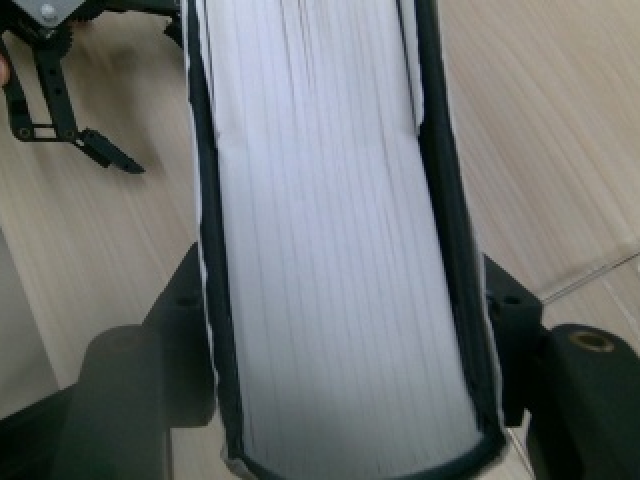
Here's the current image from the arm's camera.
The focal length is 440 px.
ok so the spot at (623, 117) and the spot at (97, 315), which one is further away from the camera in this shot Answer: The spot at (623, 117).
Estimate how far from the lens the spot at (51, 377) is. Answer: 0.359 m.
Give me the range from the camera to the spot at (119, 35). Answer: 0.297 m.
From this vantage point, how far off is the spot at (187, 339)? Answer: 0.077 m.
Which of these two is further from the camera: the spot at (595, 299), the spot at (97, 433)? Answer: The spot at (595, 299).
distance from the spot at (97, 315) to the spot at (187, 339)? Answer: 0.220 m.
How far is the spot at (97, 433) to the spot at (51, 377)? Answer: 0.384 m.
